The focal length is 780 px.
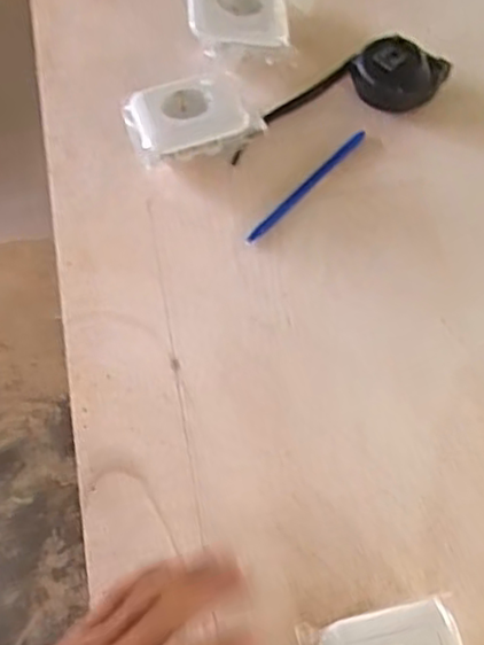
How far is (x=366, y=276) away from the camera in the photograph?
57.5cm

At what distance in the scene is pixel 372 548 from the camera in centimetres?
49.4

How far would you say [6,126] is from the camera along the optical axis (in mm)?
1130

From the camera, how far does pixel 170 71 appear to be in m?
0.627

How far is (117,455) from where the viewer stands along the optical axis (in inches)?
20.61

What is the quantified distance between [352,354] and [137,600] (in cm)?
22.8

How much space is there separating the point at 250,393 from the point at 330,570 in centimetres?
13.1

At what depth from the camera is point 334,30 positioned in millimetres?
667

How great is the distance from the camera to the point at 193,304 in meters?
0.573

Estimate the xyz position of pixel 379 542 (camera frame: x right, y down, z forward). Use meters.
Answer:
(0.090, 0.143, 0.495)

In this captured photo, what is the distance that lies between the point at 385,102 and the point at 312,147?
0.233 feet

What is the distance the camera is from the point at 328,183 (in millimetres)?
609

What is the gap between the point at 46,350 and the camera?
4.670ft

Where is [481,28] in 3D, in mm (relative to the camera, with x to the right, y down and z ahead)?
(205, -250, 666)

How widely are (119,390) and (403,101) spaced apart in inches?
12.49

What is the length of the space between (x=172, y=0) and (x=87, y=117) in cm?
12.6

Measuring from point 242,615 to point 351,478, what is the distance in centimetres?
12.4

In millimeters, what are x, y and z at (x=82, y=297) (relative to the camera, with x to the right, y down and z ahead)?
(-117, -17, 581)
